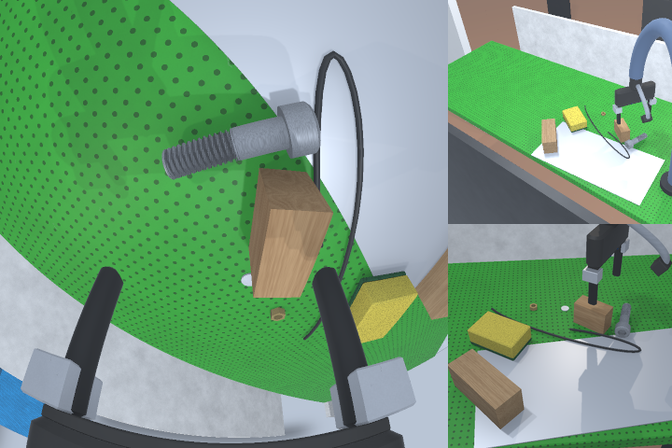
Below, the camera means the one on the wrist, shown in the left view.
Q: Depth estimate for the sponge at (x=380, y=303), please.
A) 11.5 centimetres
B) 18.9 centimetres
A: B) 18.9 centimetres
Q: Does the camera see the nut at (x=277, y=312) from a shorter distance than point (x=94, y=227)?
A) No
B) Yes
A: A) No
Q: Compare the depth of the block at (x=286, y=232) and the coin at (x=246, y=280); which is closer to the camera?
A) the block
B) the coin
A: A) the block
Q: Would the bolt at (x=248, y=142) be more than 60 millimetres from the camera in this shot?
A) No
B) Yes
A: B) Yes
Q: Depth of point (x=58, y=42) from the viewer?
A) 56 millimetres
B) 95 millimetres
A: B) 95 millimetres
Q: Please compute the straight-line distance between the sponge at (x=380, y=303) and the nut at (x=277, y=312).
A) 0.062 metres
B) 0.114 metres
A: B) 0.114 metres
